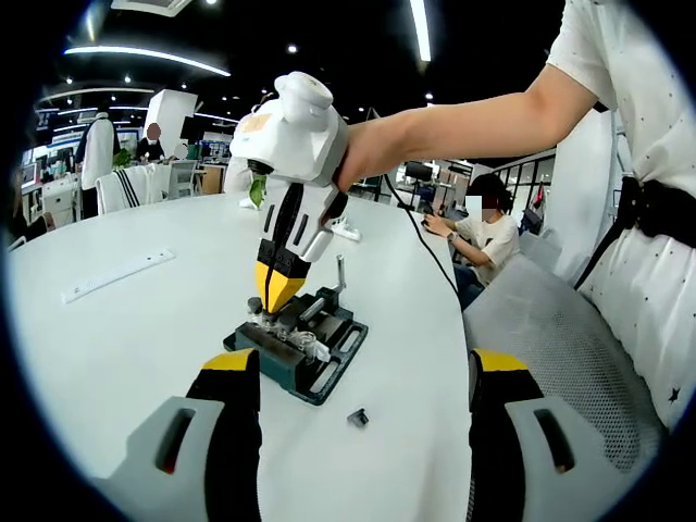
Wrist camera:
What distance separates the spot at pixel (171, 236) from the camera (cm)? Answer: 45.2 cm
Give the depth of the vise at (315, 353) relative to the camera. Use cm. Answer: 21.4 cm
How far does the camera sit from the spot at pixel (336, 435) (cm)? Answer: 15.8 cm
